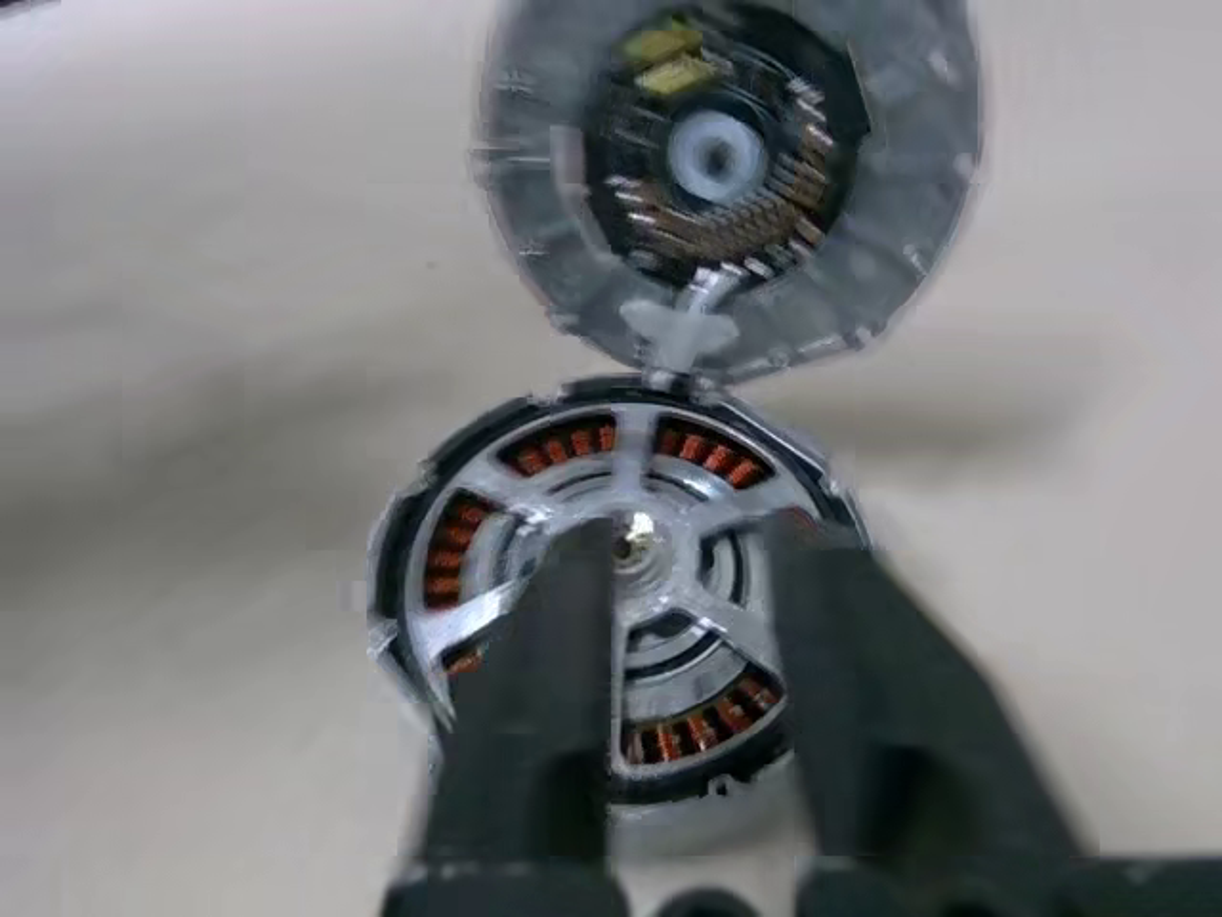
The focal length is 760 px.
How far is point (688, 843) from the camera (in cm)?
12.2
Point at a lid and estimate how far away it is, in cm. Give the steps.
Location: (745, 170)
Endpoints: (487, 191), (969, 191)
Apparent size = 969 - 487 = 482 px
Real size ~ 8.8 cm
Distance = focal length * real size / apparent size = 760 * 8.8 / 482 = 13.9 cm
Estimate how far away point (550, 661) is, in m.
0.071
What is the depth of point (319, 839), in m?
0.133
